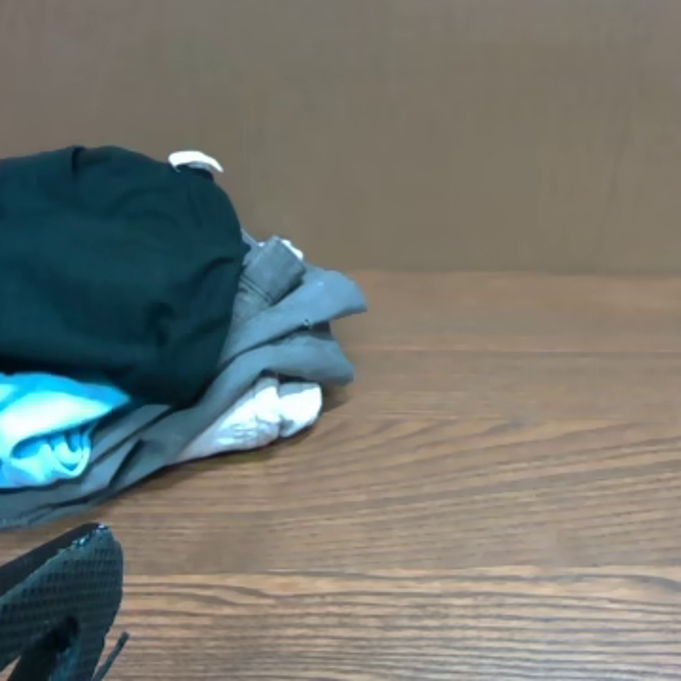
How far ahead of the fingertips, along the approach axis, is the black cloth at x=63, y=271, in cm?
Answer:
22.2 cm
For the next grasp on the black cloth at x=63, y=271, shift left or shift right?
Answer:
left
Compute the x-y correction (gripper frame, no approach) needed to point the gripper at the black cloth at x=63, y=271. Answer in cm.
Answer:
left by 17.9 cm, down by 3.1 cm
